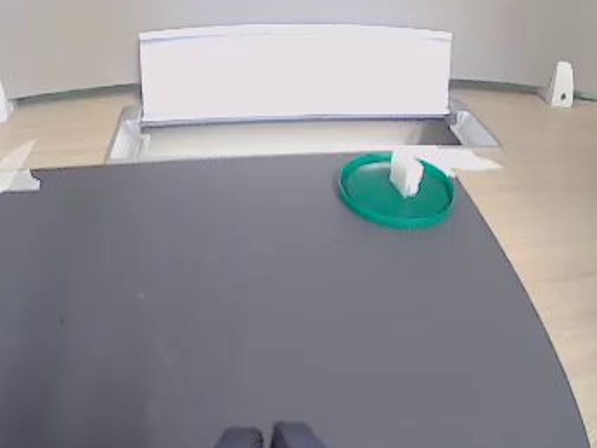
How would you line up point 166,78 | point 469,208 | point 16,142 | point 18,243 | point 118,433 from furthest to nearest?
1. point 166,78
2. point 16,142
3. point 469,208
4. point 18,243
5. point 118,433

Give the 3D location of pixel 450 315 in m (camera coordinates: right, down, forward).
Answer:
(0.086, 0.053, 0.260)

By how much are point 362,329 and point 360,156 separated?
162 mm

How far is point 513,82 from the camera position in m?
0.509

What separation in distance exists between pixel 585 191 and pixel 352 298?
265 millimetres

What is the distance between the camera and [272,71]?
0.457 m

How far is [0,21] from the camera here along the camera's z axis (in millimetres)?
381

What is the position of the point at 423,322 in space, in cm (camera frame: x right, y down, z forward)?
(6.8, 5.5, 25.7)

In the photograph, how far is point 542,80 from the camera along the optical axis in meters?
0.509

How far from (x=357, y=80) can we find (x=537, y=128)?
0.208 meters

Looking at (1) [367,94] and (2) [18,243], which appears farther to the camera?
(1) [367,94]

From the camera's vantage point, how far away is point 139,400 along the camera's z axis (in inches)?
8.16

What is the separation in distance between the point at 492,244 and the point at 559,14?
35.4 cm

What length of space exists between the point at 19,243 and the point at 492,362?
1.004 ft

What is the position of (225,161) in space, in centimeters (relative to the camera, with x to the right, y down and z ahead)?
(-5.6, -4.8, 37.6)

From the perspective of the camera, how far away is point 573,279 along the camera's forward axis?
280mm

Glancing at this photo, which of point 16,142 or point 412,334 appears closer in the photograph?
point 412,334

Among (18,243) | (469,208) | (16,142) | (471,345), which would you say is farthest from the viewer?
(16,142)

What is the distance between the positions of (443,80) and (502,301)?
0.291 meters

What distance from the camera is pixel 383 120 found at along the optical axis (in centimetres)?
50.0

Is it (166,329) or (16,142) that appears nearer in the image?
(166,329)

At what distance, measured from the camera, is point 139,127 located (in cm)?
44.4

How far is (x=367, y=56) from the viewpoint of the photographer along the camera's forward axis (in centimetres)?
45.8
